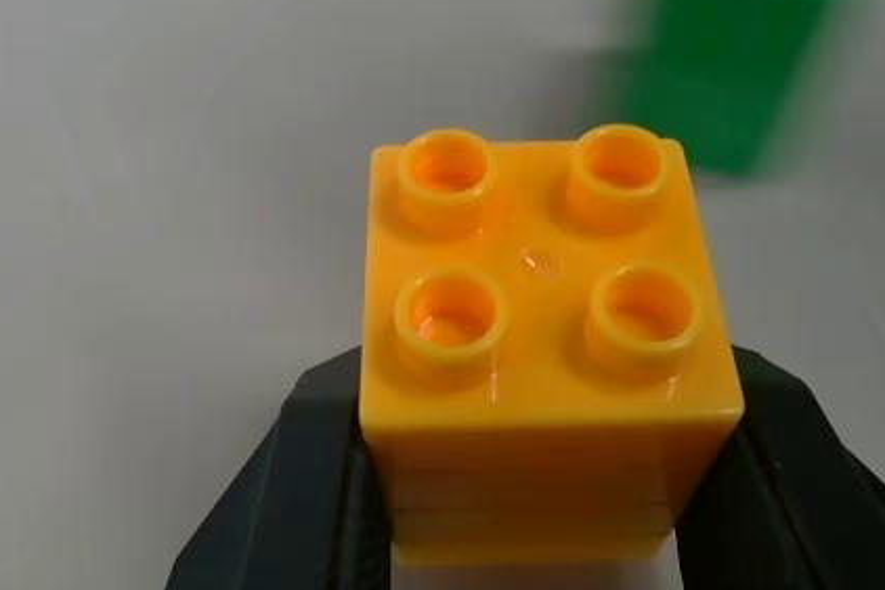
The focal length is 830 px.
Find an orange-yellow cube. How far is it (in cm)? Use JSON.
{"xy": [548, 370], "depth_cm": 7.4}
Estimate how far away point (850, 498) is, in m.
0.065
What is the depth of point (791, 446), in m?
0.070
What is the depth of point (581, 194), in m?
0.083
